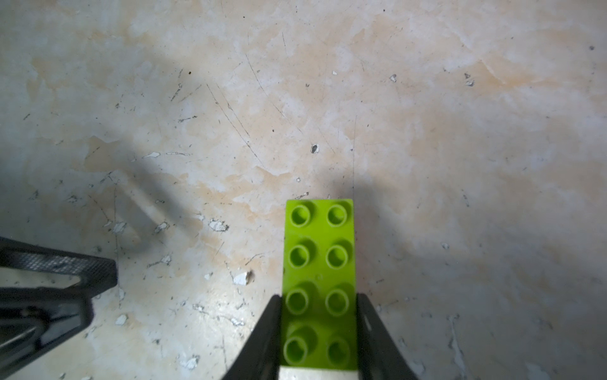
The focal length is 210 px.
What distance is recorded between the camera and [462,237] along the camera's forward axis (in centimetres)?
12.5

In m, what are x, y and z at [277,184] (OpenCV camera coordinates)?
(-0.023, 0.000, 0.143)

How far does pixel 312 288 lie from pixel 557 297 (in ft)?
0.45

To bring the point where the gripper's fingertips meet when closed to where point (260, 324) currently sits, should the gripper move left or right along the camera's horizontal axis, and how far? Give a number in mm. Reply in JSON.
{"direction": "left", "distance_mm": 19}

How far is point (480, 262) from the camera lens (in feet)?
0.40

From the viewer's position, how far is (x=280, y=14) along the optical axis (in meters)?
0.17

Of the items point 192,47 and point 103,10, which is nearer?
point 192,47

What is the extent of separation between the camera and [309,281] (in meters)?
0.08

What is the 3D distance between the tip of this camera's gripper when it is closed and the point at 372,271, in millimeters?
46

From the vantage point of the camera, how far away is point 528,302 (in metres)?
0.11

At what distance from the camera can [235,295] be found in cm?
13.1

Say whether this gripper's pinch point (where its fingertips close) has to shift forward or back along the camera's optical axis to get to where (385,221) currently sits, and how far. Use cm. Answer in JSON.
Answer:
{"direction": "forward", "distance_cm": 3.6}

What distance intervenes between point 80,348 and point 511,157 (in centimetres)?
29.1

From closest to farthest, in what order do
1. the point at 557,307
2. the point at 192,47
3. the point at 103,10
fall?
the point at 557,307 → the point at 192,47 → the point at 103,10

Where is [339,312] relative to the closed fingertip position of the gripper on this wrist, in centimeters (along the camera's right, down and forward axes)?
(0.9, -0.7, -1.6)

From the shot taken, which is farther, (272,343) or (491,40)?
(491,40)

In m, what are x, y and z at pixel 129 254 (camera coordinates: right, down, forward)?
(-0.124, 0.044, 0.144)

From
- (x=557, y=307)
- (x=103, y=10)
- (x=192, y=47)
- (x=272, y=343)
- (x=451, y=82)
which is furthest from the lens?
(x=103, y=10)

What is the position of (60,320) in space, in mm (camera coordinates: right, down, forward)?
(-93, 46, 78)

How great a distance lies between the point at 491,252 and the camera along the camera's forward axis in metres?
0.12

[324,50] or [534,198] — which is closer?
[534,198]

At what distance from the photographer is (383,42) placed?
0.16 m

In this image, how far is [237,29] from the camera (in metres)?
0.18

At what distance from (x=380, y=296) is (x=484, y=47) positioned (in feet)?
0.57

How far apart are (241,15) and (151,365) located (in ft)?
0.79

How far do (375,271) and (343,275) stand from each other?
0.05m

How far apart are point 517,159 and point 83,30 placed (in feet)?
1.19
